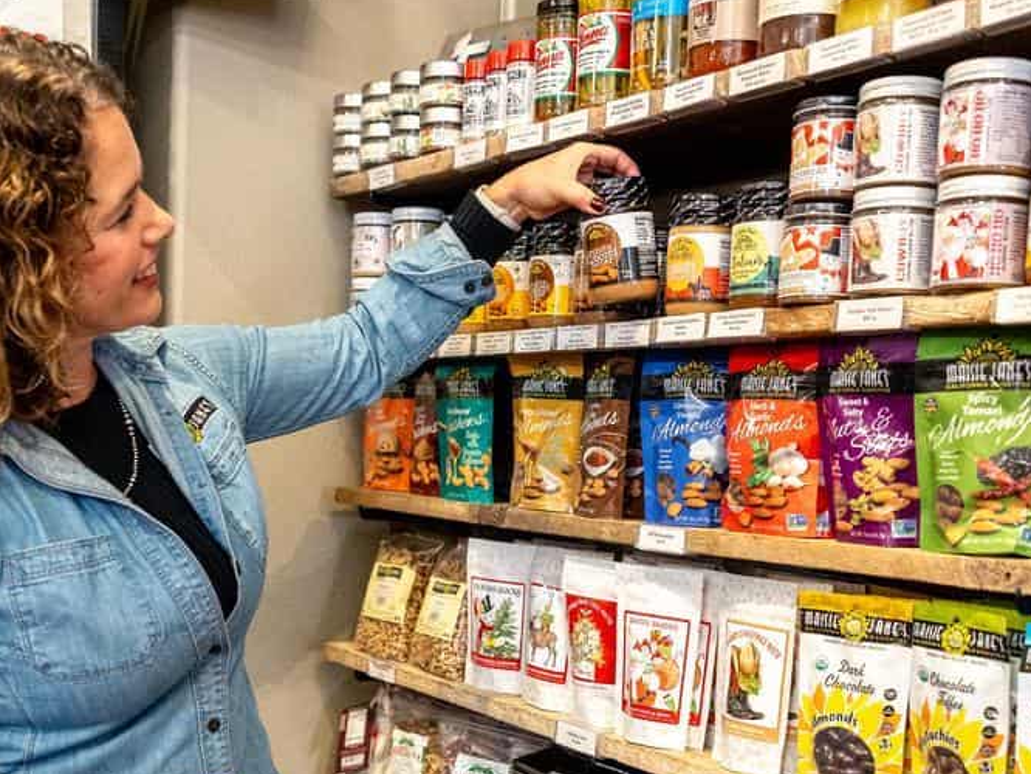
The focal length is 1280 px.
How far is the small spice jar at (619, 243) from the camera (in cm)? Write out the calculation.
Edges: (616, 176), (616, 308)
Physical size ≈ 22.2 cm
Apparent size = 308 − 176 = 132 px
Depth = focal length × physical size ÷ apparent size = 1280 × 22.2 ÷ 132 = 215.3 cm
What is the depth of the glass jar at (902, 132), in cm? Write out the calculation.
Edges: (897, 75), (897, 184)
Physical size ≈ 14.5 cm
Apparent size = 184 − 75 = 109 px
Depth = focal length × physical size ÷ apparent size = 1280 × 14.5 ÷ 109 = 170.3 cm
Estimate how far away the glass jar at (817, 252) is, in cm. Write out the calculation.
Edges: (816, 200), (810, 304)
Physical size ≈ 14.7 cm
Apparent size = √((816 − 810)² + (304 − 200)²) = 104 px
Depth = focal length × physical size ÷ apparent size = 1280 × 14.7 ÷ 104 = 180.9 cm
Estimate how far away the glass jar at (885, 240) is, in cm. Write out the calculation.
Edges: (890, 185), (890, 294)
Physical size ≈ 14.7 cm
Apparent size = 294 − 185 = 109 px
Depth = focal length × physical size ÷ apparent size = 1280 × 14.7 ÷ 109 = 172.6 cm
